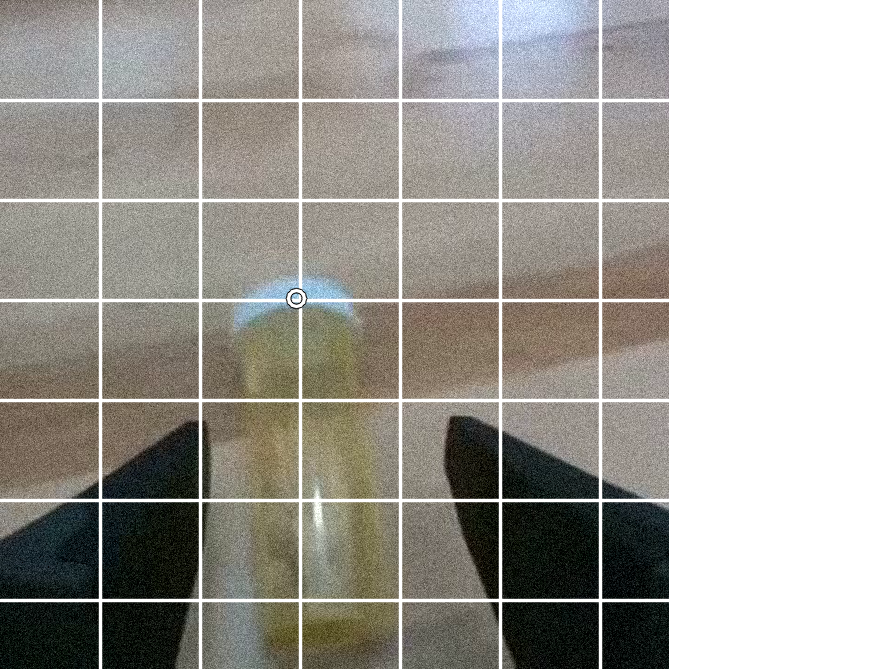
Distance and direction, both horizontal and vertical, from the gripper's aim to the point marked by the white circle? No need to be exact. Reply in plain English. You'd go 0 inches to the left and 1 inch up.
